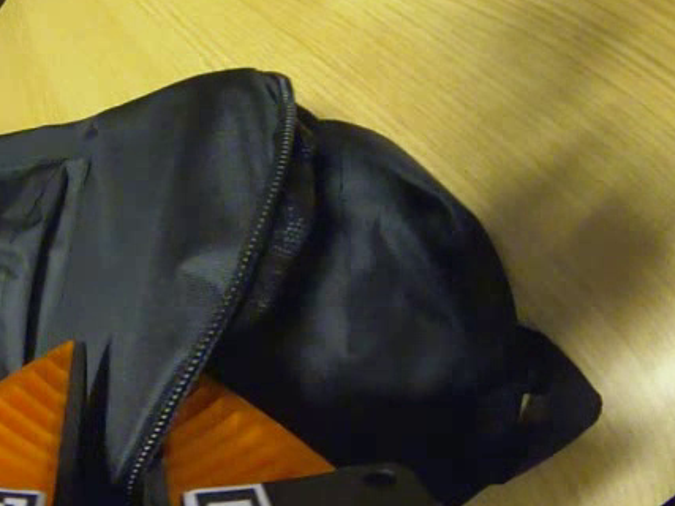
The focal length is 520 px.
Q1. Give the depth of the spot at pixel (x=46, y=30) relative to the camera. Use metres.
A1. ~0.386 metres

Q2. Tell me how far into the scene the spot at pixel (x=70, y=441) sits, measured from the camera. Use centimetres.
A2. ~8.8 centimetres

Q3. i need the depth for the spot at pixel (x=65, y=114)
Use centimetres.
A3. ~34.3 centimetres

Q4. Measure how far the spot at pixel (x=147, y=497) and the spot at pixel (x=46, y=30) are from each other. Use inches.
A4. ~19.4 inches

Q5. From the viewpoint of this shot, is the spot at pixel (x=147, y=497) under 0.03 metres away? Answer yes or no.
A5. no

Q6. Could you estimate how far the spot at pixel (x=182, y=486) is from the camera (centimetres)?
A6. ~8.4 centimetres

